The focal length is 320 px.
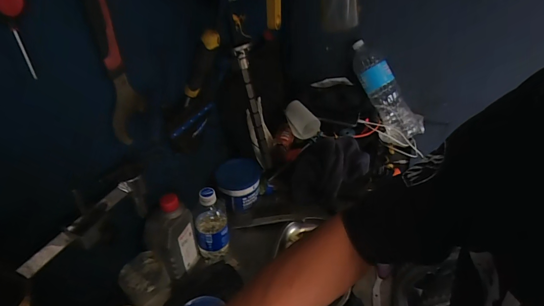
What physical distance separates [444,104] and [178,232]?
0.83 metres

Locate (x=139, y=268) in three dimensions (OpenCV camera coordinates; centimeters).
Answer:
(-23.0, 20.0, 55.8)

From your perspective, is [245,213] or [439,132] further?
[439,132]

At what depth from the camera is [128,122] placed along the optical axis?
46.7 cm

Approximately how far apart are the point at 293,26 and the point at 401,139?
443 millimetres

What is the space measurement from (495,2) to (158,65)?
0.95 meters

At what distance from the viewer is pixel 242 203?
734 mm

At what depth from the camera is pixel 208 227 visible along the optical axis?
0.67m

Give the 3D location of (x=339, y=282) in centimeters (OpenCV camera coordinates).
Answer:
(8.1, 15.5, 38.4)

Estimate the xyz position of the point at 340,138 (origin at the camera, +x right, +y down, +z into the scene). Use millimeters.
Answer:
(174, -37, 809)

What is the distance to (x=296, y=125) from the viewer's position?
33.45 inches

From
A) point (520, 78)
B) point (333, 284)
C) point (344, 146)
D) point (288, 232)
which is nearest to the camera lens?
point (333, 284)

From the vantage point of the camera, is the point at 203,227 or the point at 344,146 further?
the point at 344,146

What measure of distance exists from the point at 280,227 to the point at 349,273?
1.045 feet

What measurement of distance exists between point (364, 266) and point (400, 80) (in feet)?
2.14

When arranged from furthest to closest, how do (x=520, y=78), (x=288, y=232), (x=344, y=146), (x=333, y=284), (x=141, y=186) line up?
(x=520, y=78) → (x=344, y=146) → (x=288, y=232) → (x=141, y=186) → (x=333, y=284)

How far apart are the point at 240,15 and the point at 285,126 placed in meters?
0.30

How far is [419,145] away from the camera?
3.306 feet

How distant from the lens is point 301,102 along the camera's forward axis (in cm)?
89.4

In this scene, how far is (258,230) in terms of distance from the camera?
27.94 inches

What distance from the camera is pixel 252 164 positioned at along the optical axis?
2.526 feet

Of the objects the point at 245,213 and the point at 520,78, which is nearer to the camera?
the point at 245,213

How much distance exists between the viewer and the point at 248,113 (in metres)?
0.72
